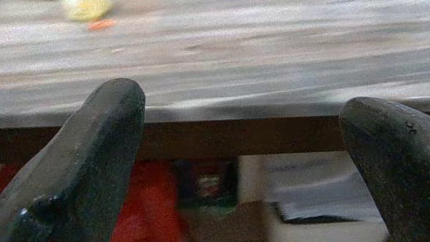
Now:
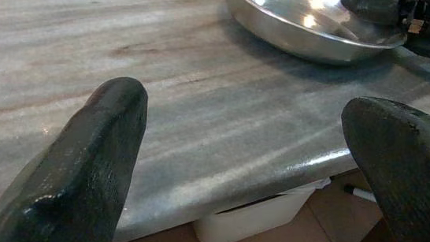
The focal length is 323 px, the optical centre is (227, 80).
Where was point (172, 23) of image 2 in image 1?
[226, 35]
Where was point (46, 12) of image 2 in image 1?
[159, 29]
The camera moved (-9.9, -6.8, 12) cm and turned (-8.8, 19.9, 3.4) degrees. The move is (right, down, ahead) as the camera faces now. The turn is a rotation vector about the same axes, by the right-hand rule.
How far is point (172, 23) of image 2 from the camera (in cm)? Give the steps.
Match in image 1: (226, 35)
Lens distortion: small
Corrected for the turn = (226, 35) rotated by (8.8, -19.9, -3.4) degrees = (102, -19)
Disparity in x = 102 - 172 = -70 px
Pixels from centre = 102 - 227 = -125 px
Depth = (focal length · move right - pixels from centre · move ahead) / disparity = (323 · (-9.9) - (-125) · 12) / (-70) = (-3197.7 - (-1500)) / (-70) = -1697.7 / (-70) = 24.3 cm
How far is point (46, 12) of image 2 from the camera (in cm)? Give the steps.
Match in image 1: (159, 29)
Lens distortion: small
Corrected for the turn = (159, 29) rotated by (8.8, -19.9, -3.4) degrees = (15, -28)
Disparity in y = -28 - 12 = -40 px
Pixels from centre = -28 - 80 = -108 px
Depth = (focal length · move down - pixels from centre · move ahead) / disparity = (323 · (-6.8) - (-108) · 12) / (-40) = (-2196.4 - (-1296)) / (-40) = -900.4 / (-40) = 22.5 cm
